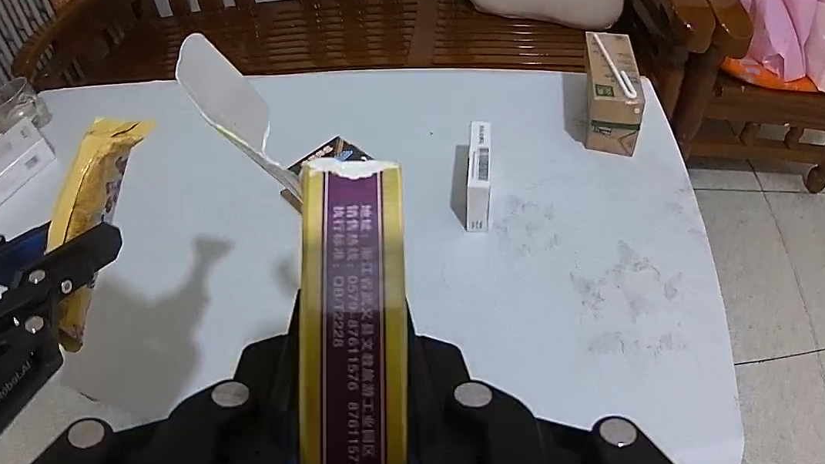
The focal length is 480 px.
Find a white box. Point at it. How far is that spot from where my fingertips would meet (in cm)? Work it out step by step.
Where the fingertips would meet: pixel (356, 321), depth ~ 12.9 cm
White box: pixel (478, 136), depth ~ 41.3 cm
Ahead = object depth - fingertip depth = 41.3 - 12.9 = 28.4 cm
Right of the fingertips ~ 11.2 cm
Down from the fingertips ~ -8.5 cm
Straight-line distance = sqrt(ahead**2 + right**2 + down**2) = sqrt(28.4**2 + 11.2**2 + (-8.5)**2) = 31.7 cm
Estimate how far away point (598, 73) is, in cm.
42.4
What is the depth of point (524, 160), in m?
0.466
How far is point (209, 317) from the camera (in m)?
0.402
